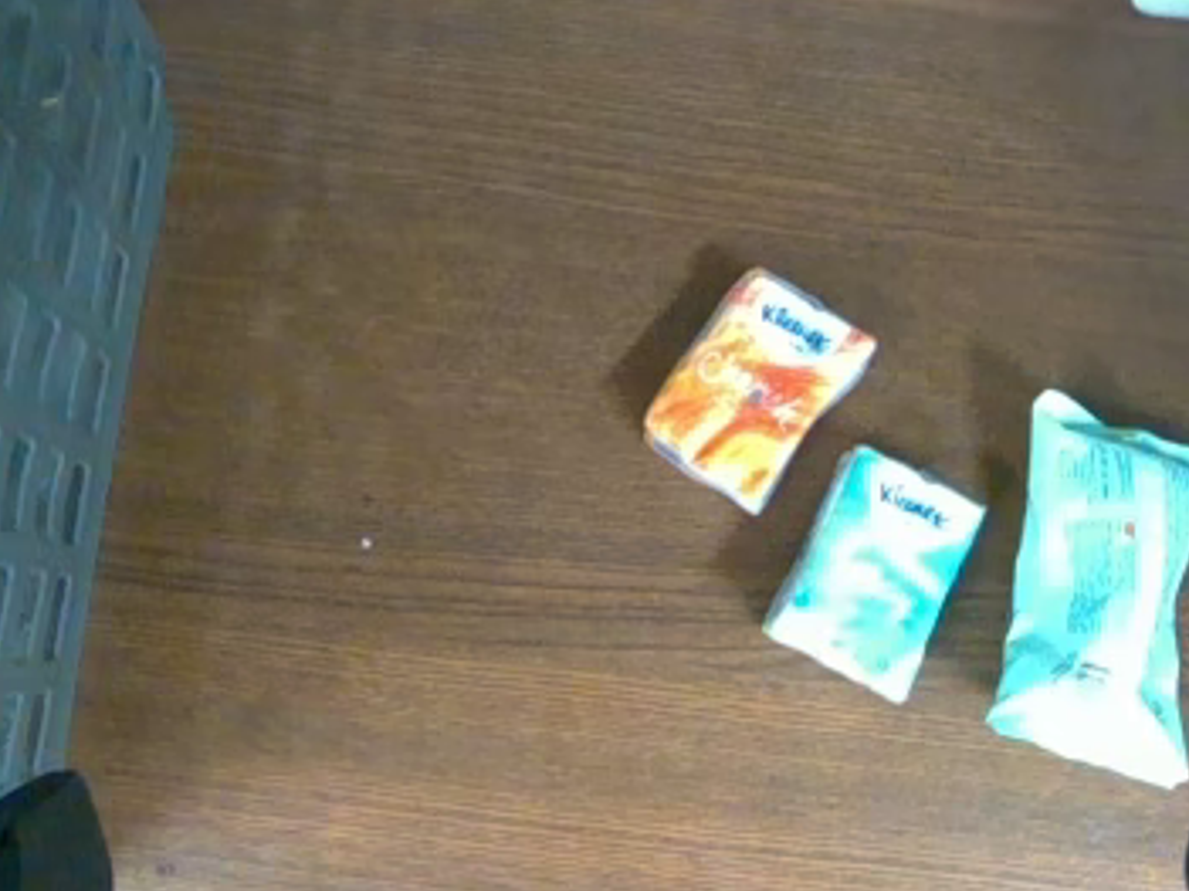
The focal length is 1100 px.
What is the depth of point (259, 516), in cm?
40.5
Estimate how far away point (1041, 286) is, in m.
0.433
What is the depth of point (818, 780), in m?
0.393
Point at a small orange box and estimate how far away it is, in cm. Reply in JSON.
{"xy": [770, 367], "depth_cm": 39.5}
